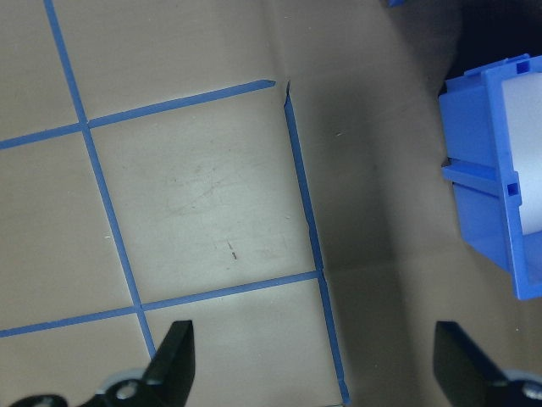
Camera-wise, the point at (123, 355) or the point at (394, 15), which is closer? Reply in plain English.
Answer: When the point at (123, 355) and the point at (394, 15) are compared by distance to the camera, the closer is the point at (394, 15).
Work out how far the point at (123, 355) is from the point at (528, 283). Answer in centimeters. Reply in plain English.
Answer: The direct distance between the point at (123, 355) and the point at (528, 283) works out to 48.1 centimeters.
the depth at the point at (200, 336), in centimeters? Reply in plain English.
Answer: The distance between the lens and the point at (200, 336) is 51.5 centimeters.
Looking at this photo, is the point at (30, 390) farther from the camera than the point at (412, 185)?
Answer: Yes
